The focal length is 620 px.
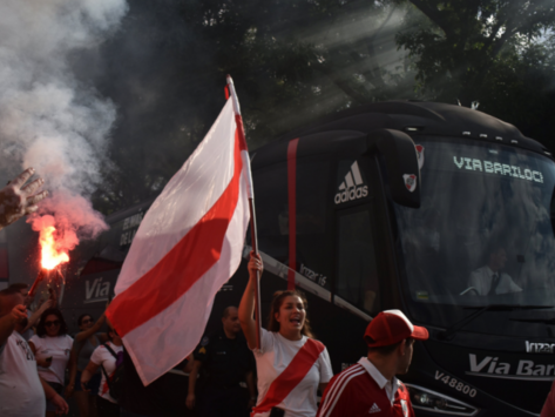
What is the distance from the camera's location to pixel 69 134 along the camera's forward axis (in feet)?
38.7

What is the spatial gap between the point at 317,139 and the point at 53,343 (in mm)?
3732

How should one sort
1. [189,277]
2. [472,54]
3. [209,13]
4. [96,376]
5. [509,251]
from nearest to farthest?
[189,277]
[509,251]
[96,376]
[472,54]
[209,13]

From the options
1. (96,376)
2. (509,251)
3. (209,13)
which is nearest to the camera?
(509,251)

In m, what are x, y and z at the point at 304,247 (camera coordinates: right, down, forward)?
(0.25, 0.36, 5.82)

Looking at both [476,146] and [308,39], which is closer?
[476,146]

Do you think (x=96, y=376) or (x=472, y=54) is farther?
(x=472, y=54)

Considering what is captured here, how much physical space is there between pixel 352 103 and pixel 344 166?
9875 mm

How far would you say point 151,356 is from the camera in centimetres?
371

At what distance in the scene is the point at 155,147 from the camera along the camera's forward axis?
15.0 m

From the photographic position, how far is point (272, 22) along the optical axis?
14.3m

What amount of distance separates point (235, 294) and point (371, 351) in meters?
4.00

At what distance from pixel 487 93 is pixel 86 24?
26.0 ft

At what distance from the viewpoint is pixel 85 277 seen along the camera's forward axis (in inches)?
434

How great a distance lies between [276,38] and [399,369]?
483 inches

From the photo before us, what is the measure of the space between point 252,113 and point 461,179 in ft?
36.4

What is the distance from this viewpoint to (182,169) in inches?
170

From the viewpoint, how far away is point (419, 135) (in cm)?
545

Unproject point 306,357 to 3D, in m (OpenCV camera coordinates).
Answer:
(0.19, 0.98, 4.08)

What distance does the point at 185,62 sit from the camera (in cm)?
1409

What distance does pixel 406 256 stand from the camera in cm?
491

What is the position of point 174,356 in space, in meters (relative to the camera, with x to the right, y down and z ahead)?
(-0.61, 0.88, 3.65)

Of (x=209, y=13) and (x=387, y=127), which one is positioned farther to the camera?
(x=209, y=13)
